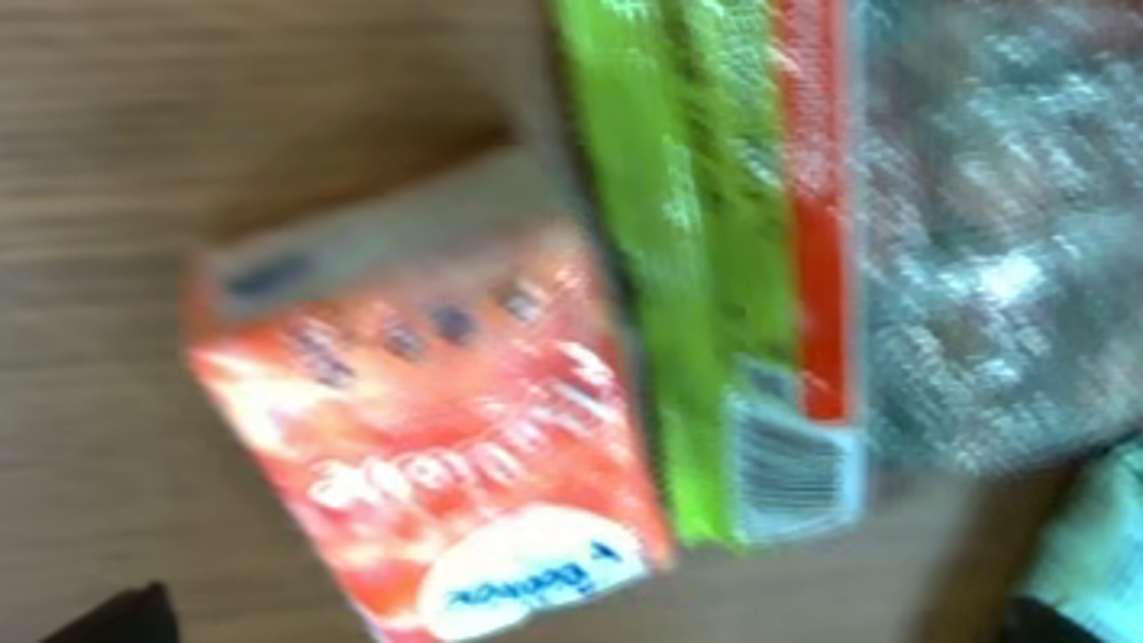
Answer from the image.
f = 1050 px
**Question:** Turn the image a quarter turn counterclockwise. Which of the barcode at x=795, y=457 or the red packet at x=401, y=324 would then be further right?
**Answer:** The barcode.

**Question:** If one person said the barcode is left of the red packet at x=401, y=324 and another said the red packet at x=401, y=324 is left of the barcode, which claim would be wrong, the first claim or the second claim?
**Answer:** The first claim.

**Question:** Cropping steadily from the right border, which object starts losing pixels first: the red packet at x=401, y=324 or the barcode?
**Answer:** The barcode.

